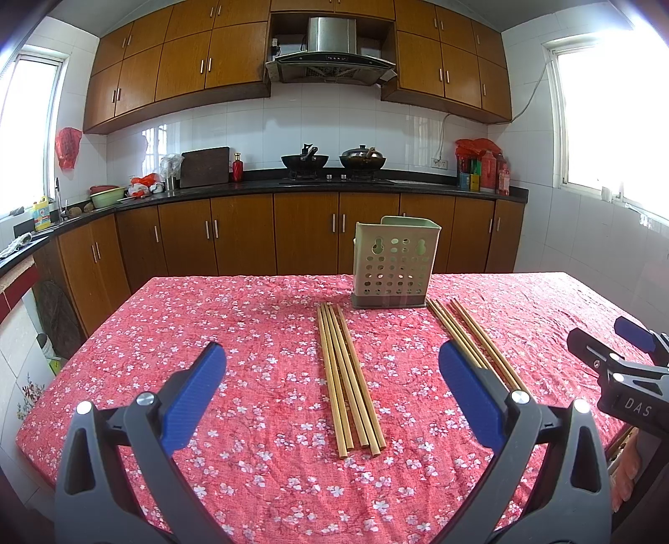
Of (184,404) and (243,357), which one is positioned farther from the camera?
(243,357)

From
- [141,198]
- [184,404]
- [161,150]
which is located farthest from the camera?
[161,150]

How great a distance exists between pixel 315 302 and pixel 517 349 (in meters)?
0.342

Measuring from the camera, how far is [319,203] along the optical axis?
56.33 inches

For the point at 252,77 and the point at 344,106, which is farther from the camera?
the point at 344,106

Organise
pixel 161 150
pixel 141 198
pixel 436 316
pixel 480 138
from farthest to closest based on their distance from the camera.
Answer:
pixel 480 138
pixel 161 150
pixel 141 198
pixel 436 316

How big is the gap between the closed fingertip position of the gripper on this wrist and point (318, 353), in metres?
0.198

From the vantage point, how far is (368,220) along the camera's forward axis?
151.2 centimetres

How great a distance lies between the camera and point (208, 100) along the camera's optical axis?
1.428 metres

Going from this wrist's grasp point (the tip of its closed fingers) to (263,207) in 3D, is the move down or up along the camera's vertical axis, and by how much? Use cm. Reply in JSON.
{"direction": "up", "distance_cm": 41.0}

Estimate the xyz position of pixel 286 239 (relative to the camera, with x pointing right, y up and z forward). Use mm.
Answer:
(-277, 201, 1485)

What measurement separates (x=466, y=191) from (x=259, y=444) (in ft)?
6.122

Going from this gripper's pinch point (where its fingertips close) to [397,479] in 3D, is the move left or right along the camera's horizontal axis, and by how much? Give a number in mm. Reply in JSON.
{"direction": "right", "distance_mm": 53}

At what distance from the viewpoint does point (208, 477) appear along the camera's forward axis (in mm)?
145

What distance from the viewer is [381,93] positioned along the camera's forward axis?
1.681 metres

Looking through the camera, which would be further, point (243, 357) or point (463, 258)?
point (463, 258)

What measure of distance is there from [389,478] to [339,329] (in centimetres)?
22.1

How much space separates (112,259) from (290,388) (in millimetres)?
1730

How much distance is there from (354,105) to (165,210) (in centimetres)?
157.3

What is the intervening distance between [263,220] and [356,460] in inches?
54.78

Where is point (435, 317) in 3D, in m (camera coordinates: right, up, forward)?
(0.168, -0.073, 0.395)

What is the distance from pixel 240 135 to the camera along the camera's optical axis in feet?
5.537

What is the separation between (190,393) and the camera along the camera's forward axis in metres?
0.073

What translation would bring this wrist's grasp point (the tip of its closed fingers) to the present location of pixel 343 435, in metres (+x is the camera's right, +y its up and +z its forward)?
(0.009, -0.111, 0.068)

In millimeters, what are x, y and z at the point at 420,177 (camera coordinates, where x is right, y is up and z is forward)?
(740, 819, 1998)

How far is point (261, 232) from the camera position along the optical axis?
1.445m

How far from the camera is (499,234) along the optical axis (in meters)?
1.674
